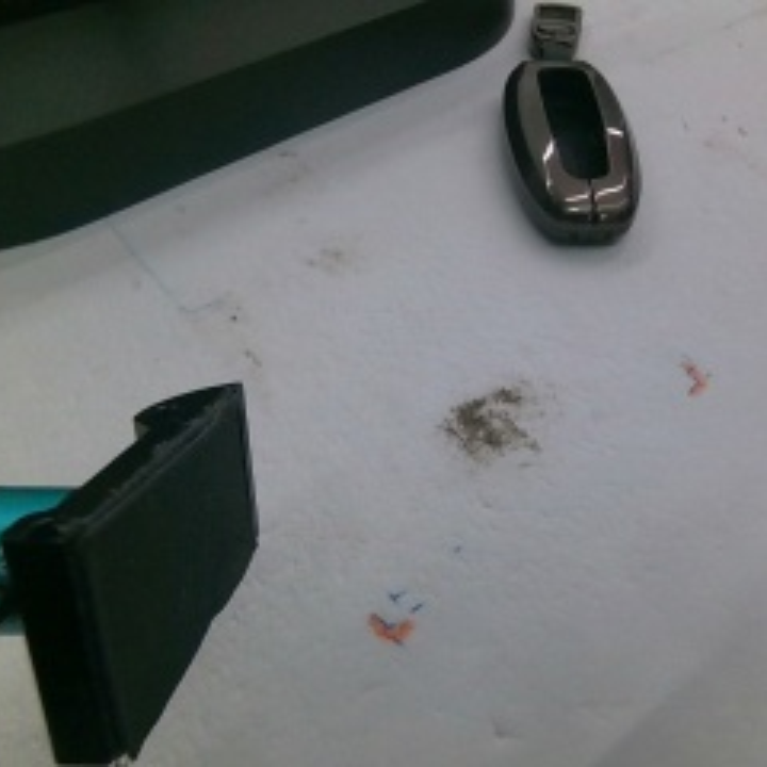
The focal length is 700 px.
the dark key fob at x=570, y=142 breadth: 4.0 cm
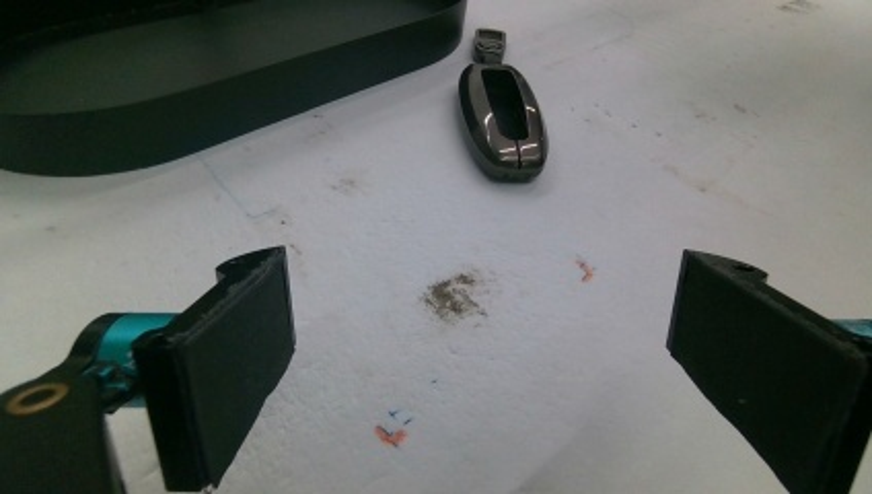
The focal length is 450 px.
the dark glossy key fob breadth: 3.9 cm
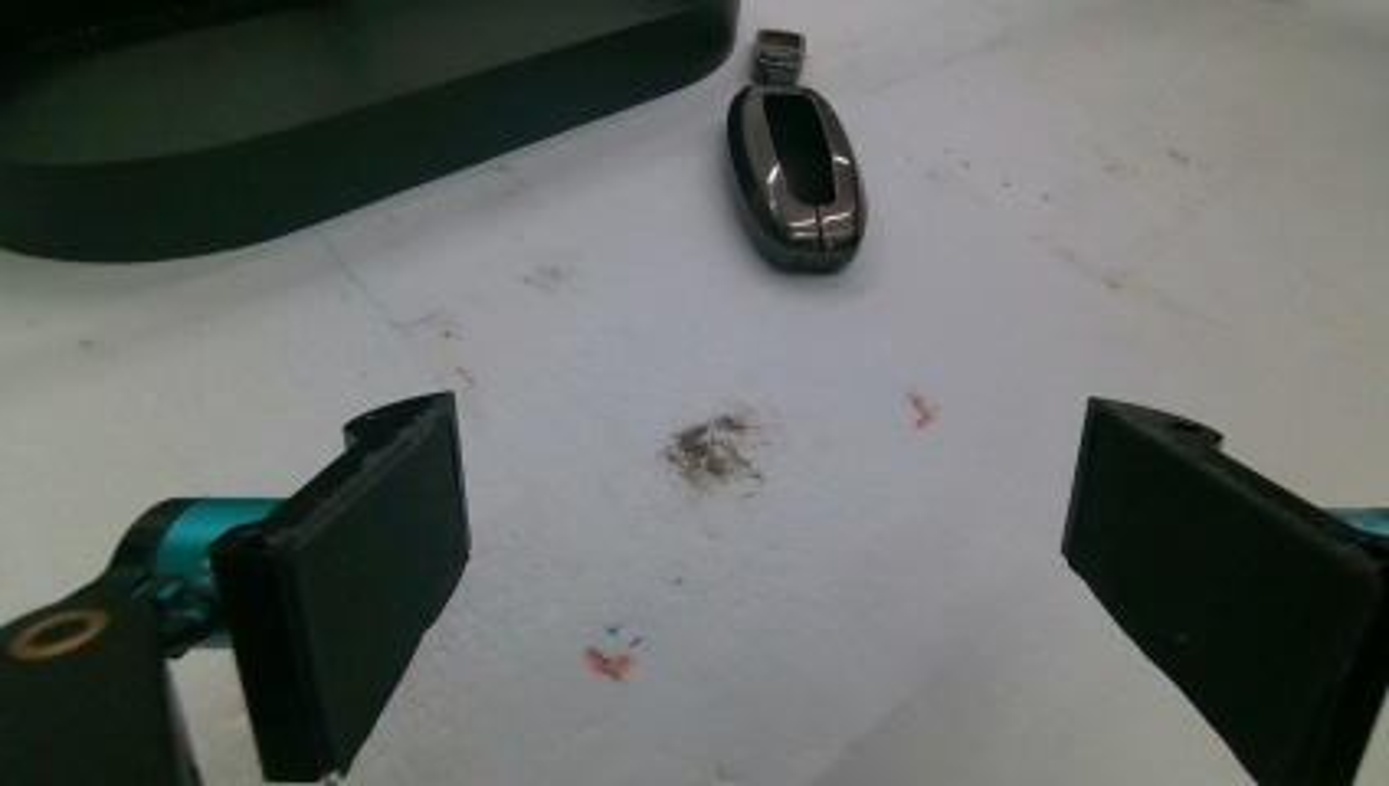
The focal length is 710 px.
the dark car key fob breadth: 3.7 cm
